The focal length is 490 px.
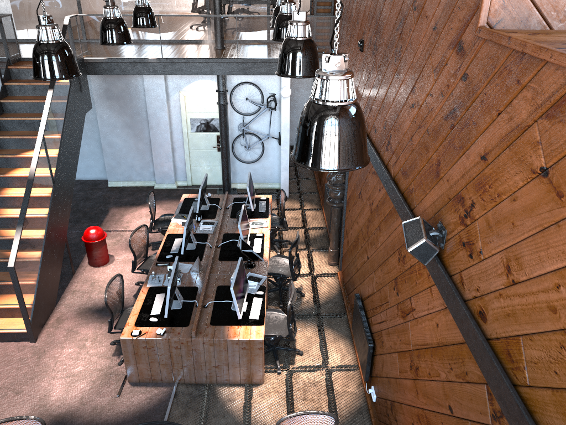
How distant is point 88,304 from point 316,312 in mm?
3579

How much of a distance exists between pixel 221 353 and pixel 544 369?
4377 millimetres

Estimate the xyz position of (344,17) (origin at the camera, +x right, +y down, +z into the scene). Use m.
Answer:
(0.99, -3.11, 7.86)

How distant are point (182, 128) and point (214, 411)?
6.89 metres

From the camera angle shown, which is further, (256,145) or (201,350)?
(256,145)

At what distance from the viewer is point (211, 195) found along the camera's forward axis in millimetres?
9534

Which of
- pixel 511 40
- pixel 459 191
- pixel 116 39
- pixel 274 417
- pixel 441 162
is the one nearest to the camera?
pixel 511 40

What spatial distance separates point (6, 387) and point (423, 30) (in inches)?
248

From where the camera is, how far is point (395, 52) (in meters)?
4.80

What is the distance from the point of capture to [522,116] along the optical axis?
7.98ft

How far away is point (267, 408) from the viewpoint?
593 cm

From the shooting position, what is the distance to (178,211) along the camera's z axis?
892cm

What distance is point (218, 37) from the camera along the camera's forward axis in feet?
28.9

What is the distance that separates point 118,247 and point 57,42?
5.18 m

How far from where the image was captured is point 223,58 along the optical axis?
29.4ft

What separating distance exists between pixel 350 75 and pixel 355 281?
4.93 metres

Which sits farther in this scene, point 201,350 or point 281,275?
point 281,275

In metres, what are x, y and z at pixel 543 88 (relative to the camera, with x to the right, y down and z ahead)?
(1.19, -0.57, 2.25)

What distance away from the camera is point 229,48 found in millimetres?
8912

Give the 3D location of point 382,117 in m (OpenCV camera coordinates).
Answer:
(1.09, -1.04, 5.35)

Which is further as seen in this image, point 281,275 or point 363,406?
point 281,275

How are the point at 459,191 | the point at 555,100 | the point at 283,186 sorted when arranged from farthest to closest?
1. the point at 283,186
2. the point at 459,191
3. the point at 555,100

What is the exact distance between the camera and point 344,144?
8.33 ft
